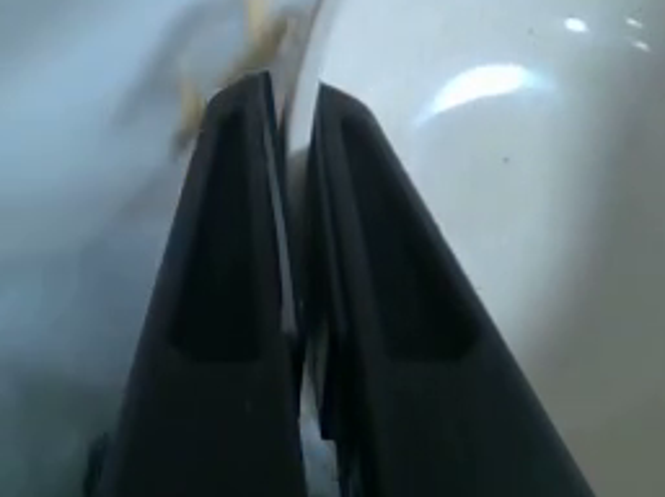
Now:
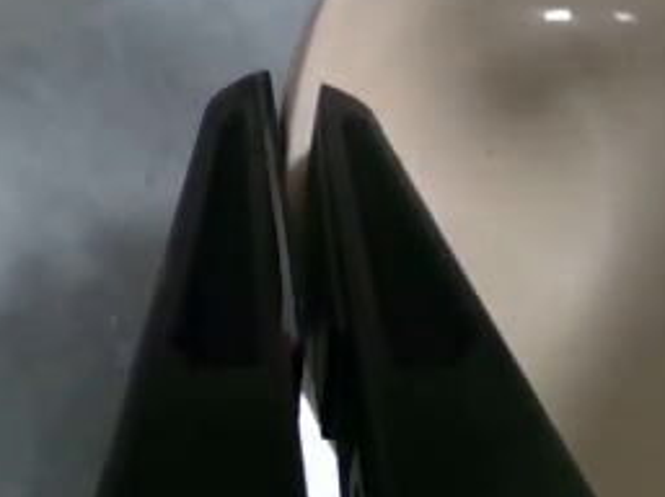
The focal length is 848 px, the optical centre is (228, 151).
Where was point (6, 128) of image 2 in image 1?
out of view
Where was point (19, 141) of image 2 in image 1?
out of view
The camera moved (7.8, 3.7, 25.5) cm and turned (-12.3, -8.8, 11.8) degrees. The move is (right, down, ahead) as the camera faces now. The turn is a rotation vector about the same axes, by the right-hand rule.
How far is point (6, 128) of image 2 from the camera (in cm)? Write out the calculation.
Same point in image 1: out of view, so can't triangulate
Depth ≈ 68.3 cm
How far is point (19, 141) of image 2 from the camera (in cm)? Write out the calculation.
Same point in image 1: out of view, so can't triangulate
Depth ≈ 68.4 cm
